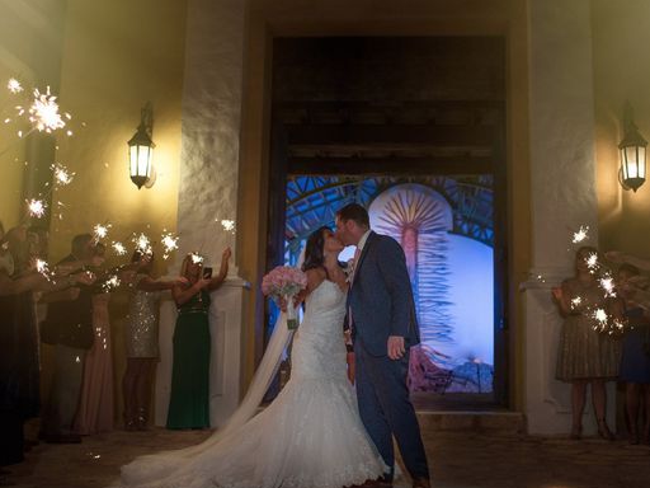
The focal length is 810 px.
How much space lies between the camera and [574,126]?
7976 millimetres

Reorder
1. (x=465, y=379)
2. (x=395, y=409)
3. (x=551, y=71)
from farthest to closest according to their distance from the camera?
1. (x=465, y=379)
2. (x=551, y=71)
3. (x=395, y=409)

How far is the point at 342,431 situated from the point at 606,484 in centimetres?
170

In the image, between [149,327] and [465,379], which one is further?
[465,379]

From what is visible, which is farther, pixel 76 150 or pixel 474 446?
pixel 76 150

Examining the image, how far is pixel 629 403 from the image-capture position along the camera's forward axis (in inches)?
282

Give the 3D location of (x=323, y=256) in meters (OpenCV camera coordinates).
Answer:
(-0.01, 0.08, 5.37)

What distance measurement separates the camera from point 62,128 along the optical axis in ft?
28.1

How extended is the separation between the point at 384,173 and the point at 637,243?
7375 millimetres

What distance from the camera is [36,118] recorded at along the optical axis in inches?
320

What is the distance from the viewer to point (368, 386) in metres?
4.87

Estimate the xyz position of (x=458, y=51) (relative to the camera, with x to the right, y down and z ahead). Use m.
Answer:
(1.85, -2.66, 11.05)

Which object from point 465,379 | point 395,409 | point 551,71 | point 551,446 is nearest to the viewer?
point 395,409

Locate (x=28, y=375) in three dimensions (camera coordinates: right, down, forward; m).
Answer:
(-1.87, 0.83, 5.17)

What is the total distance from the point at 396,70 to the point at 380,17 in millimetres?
1817

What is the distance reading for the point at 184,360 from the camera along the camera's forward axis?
7.66 meters

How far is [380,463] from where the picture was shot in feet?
15.8

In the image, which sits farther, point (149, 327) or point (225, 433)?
point (149, 327)

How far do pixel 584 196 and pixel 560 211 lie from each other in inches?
11.2

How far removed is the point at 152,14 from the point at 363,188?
12692 millimetres

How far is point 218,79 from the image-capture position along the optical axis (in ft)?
27.2

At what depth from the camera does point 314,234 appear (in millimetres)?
5343

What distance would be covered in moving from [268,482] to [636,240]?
508 centimetres
